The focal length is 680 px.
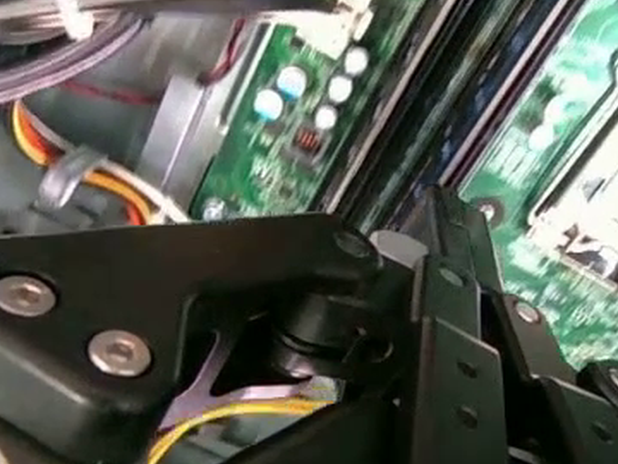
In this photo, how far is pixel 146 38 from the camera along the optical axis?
0.22 m

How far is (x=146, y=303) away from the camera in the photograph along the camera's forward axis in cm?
8.6

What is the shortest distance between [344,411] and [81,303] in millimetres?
34

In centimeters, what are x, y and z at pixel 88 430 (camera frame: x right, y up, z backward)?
(-2.2, -2.0, -7.2)

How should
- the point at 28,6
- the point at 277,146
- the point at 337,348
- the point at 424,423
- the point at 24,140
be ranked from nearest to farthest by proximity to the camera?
the point at 424,423, the point at 337,348, the point at 28,6, the point at 24,140, the point at 277,146

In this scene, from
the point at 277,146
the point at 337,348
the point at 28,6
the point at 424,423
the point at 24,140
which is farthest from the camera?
the point at 277,146

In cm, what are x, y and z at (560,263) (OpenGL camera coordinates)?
(8.1, -1.0, -21.2)

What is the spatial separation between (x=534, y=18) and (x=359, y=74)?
0.158 ft

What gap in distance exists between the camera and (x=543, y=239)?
8.21 inches

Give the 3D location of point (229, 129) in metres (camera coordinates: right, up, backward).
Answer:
(-0.023, 0.031, -0.212)

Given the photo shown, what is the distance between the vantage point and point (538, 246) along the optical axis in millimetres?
211

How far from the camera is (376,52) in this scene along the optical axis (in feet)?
0.61

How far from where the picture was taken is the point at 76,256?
89 millimetres

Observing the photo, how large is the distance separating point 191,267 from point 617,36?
140 millimetres

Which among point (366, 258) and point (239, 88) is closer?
point (366, 258)

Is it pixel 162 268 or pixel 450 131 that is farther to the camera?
pixel 450 131

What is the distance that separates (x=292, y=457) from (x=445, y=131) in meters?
0.14

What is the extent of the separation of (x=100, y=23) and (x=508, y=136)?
0.367 feet

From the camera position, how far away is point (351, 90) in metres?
0.19

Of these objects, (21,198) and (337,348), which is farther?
(21,198)

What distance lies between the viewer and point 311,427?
8.2 cm

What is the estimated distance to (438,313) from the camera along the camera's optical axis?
0.351 ft
